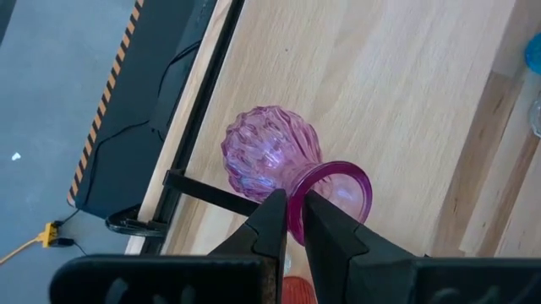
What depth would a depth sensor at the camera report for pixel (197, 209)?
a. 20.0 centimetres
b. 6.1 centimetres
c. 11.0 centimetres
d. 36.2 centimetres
d
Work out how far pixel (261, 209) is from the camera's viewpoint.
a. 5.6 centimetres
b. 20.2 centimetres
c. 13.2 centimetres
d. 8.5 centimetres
d
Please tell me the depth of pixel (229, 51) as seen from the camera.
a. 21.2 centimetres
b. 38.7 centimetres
a
